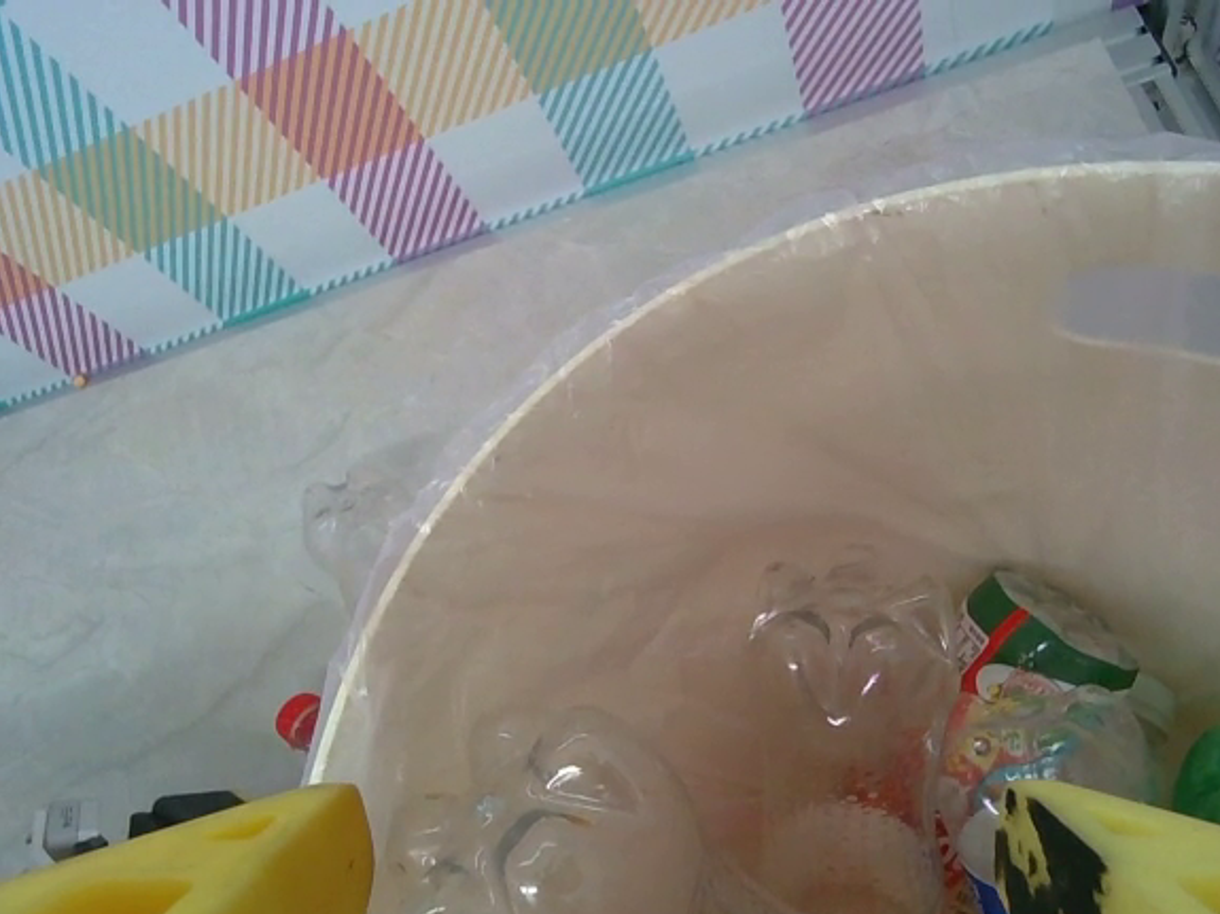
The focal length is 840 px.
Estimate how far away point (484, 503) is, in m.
0.183
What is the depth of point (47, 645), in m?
0.628
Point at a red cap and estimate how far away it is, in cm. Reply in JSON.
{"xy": [298, 715], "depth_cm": 47.7}
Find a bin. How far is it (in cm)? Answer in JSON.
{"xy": [1066, 372], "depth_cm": 20.6}
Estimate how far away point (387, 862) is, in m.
0.164
